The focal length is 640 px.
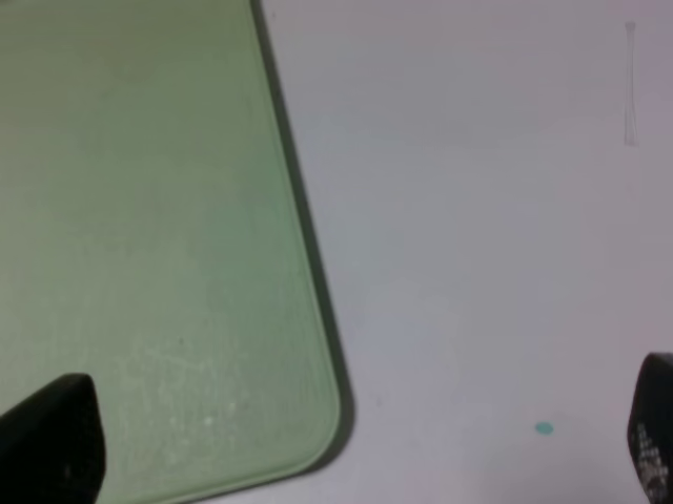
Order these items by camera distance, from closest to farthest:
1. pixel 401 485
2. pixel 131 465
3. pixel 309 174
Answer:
pixel 131 465 → pixel 401 485 → pixel 309 174

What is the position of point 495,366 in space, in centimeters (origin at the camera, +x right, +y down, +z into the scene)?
(8.2, 5.9, 34.3)

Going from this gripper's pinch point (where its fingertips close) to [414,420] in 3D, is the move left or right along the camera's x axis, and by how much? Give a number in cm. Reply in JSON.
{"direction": "right", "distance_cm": 3.5}

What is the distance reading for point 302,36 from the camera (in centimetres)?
43.0

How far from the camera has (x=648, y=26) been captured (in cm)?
39.3

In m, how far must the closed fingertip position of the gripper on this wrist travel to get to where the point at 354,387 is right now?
0.231

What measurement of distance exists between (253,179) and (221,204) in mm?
25

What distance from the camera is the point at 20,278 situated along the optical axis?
0.394 m

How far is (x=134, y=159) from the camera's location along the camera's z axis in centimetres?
41.1

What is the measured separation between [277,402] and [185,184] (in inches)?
5.86

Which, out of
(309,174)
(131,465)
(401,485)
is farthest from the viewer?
(309,174)

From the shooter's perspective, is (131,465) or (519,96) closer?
(131,465)

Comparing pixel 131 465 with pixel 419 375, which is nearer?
pixel 131 465

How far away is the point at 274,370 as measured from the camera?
1.163ft

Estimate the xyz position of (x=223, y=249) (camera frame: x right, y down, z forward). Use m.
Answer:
(-0.071, -0.004, 0.382)

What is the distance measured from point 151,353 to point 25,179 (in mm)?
151

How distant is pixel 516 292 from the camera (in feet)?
1.159

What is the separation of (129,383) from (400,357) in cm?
15.3

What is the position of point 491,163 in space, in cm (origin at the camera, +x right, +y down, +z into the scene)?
(8.9, -5.5, 38.0)

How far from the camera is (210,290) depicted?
37.4cm

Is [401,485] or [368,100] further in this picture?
[368,100]

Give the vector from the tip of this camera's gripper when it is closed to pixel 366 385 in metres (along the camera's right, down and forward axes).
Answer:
(0.010, 0.041, 0.227)

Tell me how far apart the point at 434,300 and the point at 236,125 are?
0.557 feet

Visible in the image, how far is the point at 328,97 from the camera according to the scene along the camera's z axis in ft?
1.352

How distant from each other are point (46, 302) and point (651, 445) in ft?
1.213

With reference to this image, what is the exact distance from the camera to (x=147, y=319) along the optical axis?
374 millimetres

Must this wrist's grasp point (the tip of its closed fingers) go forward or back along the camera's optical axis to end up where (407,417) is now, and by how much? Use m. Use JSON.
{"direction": "forward", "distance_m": 0.218}
